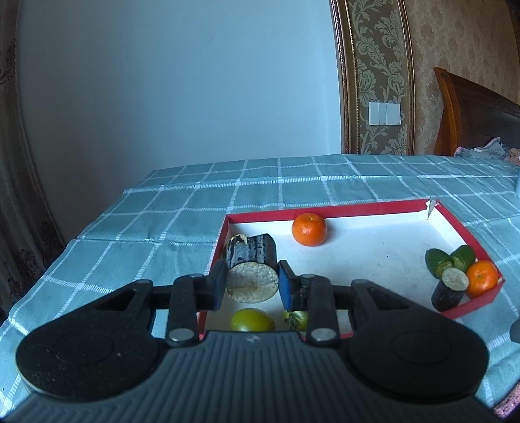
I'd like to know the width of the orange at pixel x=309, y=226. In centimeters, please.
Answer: That'd be about 4.4 centimeters.
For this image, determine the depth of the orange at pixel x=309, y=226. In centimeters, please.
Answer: Roughly 28.4 centimeters.
